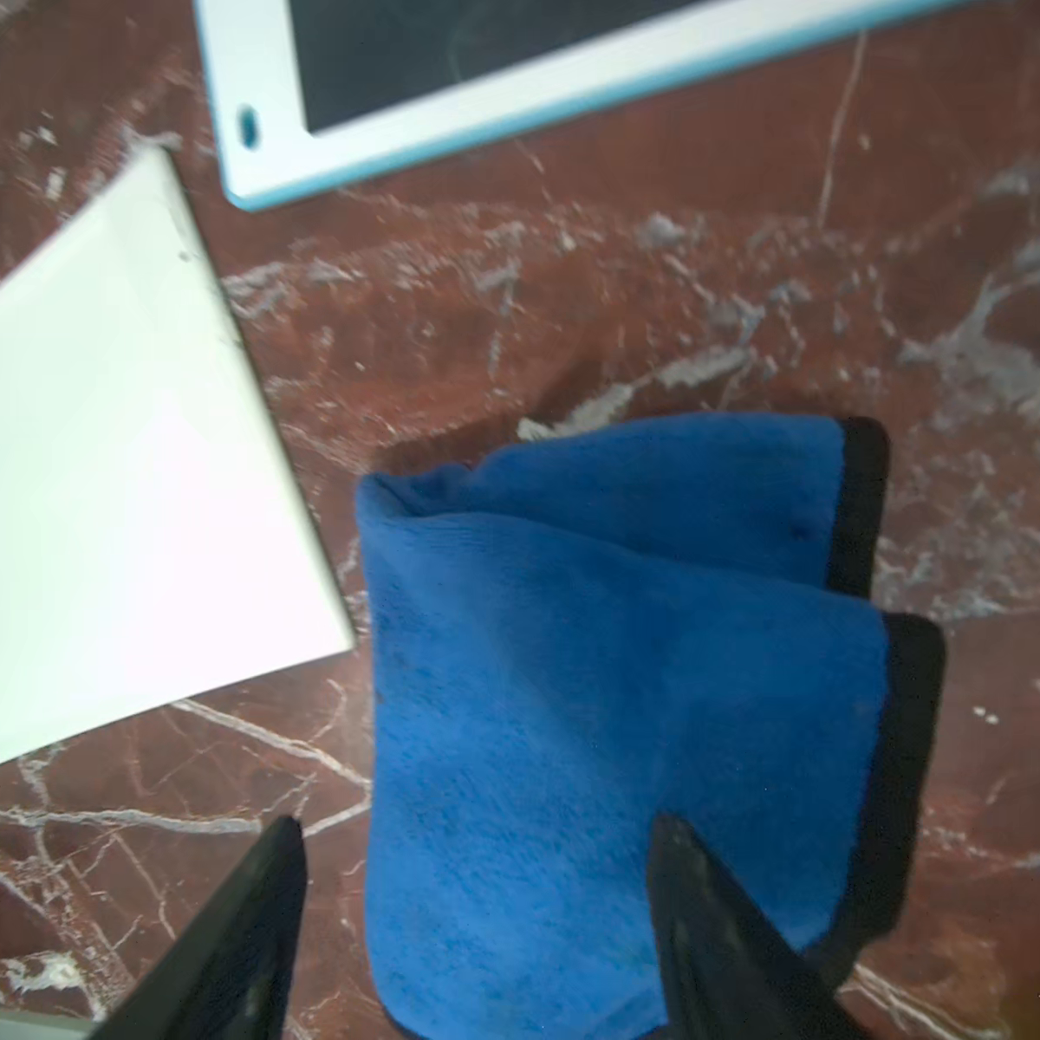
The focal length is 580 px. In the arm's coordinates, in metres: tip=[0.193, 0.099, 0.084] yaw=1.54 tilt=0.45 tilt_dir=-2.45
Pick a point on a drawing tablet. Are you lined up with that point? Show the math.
Drawing tablet: at (487, 53)
Where the gripper would land: (512, 767)
Error right in the picture ≈ -0.020 m
Error up in the picture ≈ 0.148 m
Picture right, in the arm's axes = (cos(yaw), sin(yaw)) = (cos(1.54), sin(1.54)) = (0.031, 1.000)
Picture up, in the arm's axes = (-sin(yaw), cos(yaw)) = (-1.000, 0.031)
Move = error right × picture right + error up × picture up = -0.020 × (0.031, 1.000) + 0.148 × (-1.000, 0.031) = (-0.149, -0.015) m
Goal = tip + move = (0.193, 0.099) + (-0.149, -0.015) = (0.044, 0.084) m
Length of the move = √((-0.149)² + (-0.015)²) = 0.150 m
Lined up (within 0.02 m)? 0.150 ≥ 0.02, so no
